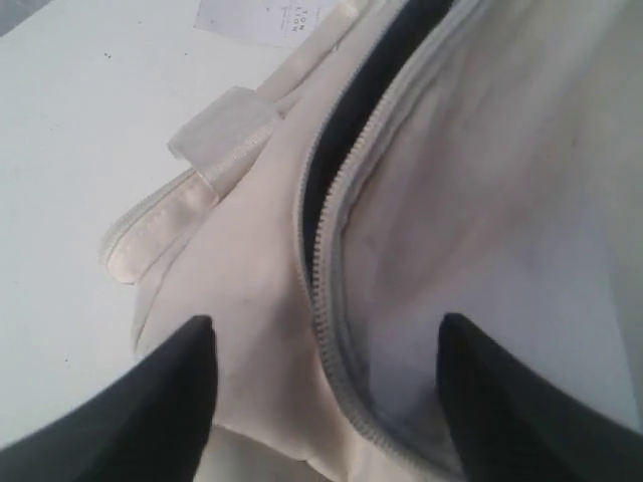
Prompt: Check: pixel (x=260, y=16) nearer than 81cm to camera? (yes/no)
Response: yes

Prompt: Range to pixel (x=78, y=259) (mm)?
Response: 344mm from the camera.

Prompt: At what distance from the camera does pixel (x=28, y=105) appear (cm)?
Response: Pixel (x=28, y=105) sits about 38.4cm away.

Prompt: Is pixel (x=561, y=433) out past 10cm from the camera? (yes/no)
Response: no

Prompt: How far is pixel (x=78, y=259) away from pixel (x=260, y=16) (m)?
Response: They're about 0.232m apart.

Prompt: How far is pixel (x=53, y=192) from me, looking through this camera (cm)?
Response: About 36.0cm from the camera.

